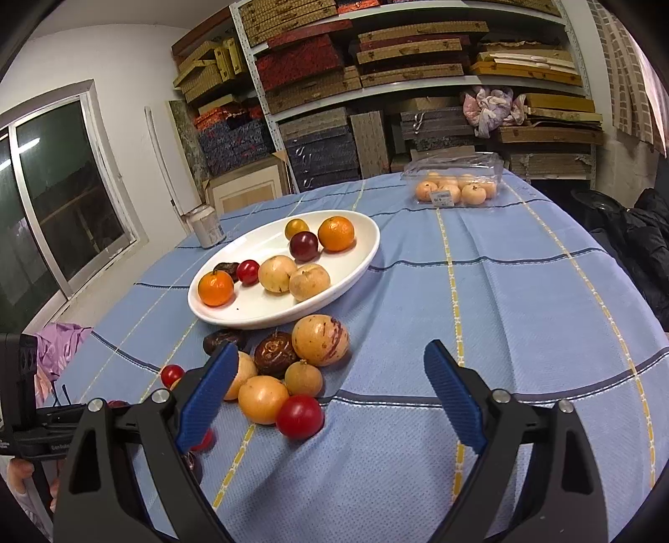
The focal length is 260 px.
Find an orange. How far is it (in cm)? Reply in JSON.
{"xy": [335, 232], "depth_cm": 32.5}
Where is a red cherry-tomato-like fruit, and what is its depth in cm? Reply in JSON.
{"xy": [300, 417], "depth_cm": 14.4}
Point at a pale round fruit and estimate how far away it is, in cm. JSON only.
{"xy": [263, 394], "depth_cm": 16.3}
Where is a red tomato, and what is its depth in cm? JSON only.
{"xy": [172, 372], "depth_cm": 20.9}
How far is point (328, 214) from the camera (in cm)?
40.6
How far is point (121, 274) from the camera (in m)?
1.088
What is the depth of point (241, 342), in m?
0.228
